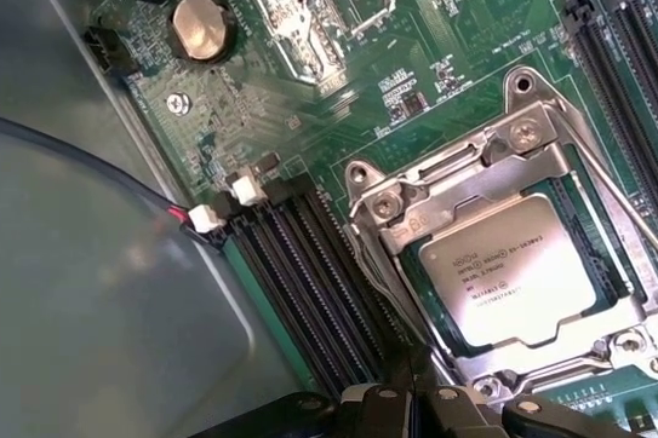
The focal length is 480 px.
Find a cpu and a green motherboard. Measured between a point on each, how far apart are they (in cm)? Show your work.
Cpu: pixel (522, 270), depth ≈ 14.3 cm
Green motherboard: pixel (407, 74), depth ≈ 14.4 cm
Offset in the image plane ≈ 6.9 cm
Depth offset = 14.4 - 14.3 = 0.1 cm
Total distance = sqrt(offset in the image plane^2 + depth offset^2) = sqrt(6.9^2 + 0.1^2) = 6.9 cm
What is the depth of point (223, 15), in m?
0.15
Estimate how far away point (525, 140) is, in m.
0.13
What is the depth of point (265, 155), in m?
0.17
